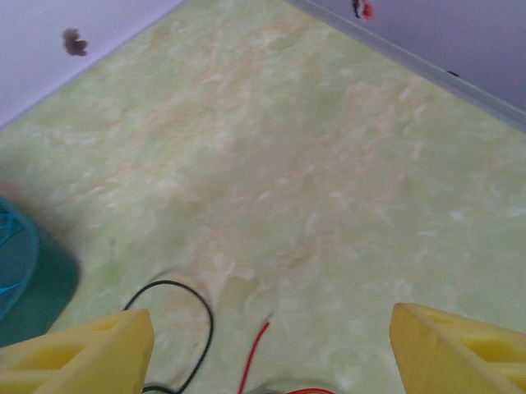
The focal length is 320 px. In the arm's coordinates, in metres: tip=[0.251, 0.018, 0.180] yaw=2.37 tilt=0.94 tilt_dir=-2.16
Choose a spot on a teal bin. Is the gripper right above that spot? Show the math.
Teal bin: at (39, 271)
Going straight down, the gripper lands at: (328, 348)
Offset right in the image ≈ -0.223 m
Offset up in the image ≈ 0.061 m
Image right, in the arm's axes = (cos(yaw), sin(yaw)) = (cos(2.37), sin(2.37)) = (-0.717, 0.697)
Image up, in the arm's axes = (-sin(yaw), cos(yaw)) = (-0.697, -0.717)
Move = offset right × image right + offset up × image up = -0.223 × (-0.717, 0.697) + 0.061 × (-0.697, -0.717) = (0.117, -0.199) m
Goal = tip + move = (0.251, 0.018) + (0.117, -0.199) = (0.368, -0.181) m
Distance to move = √(0.117² + (-0.199)²) = 0.231 m
Lined up (within 0.02 m)? 0.231 ≥ 0.02, so no
